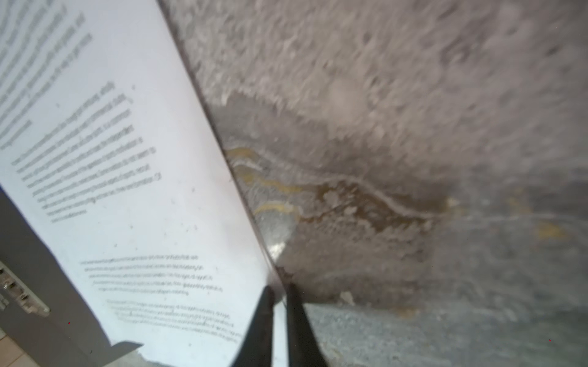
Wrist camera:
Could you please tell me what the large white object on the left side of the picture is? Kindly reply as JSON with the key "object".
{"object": "sheet of paper with printed text"}
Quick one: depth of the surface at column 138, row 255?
0.127 m.
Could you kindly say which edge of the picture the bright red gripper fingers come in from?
The bottom edge, but they're dark, not red.
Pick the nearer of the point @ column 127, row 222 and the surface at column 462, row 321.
The surface at column 462, row 321.
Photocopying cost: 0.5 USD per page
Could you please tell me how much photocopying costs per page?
Photocopying costs 0.5 USD per page.
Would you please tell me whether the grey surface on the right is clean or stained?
The grey surface is stained, with brownish marks on it.
